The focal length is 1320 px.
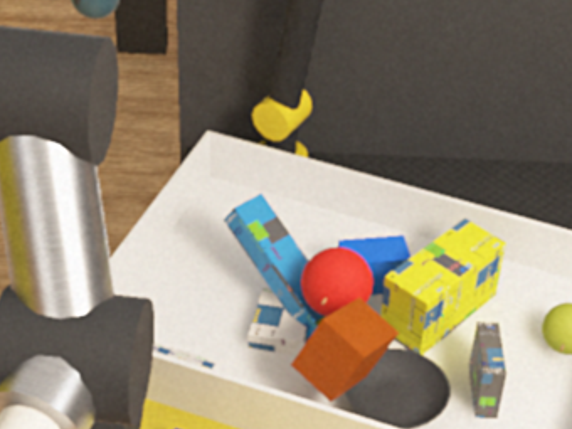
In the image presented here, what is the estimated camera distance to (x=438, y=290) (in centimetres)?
152.6

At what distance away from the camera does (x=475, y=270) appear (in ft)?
5.13

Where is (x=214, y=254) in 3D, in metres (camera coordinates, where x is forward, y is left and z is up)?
(1.695, 0.091, -0.052)

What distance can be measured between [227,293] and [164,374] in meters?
0.20

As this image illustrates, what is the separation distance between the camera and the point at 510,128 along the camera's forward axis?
6.101ft

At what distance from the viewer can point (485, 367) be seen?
1.45 metres

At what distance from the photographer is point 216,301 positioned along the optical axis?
1.63 meters

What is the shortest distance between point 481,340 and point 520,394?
95mm

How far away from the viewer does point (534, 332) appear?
1.61 meters

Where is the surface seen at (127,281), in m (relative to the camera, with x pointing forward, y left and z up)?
(1.631, 0.195, -0.083)

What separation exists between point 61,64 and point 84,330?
0.20 meters

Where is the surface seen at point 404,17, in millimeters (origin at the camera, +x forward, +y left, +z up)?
(1745, -158, 262)

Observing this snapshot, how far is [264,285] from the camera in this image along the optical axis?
165.5 centimetres

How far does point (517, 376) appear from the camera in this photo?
5.085 feet

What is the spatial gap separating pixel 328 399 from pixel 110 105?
507 mm

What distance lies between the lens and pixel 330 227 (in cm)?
174.3
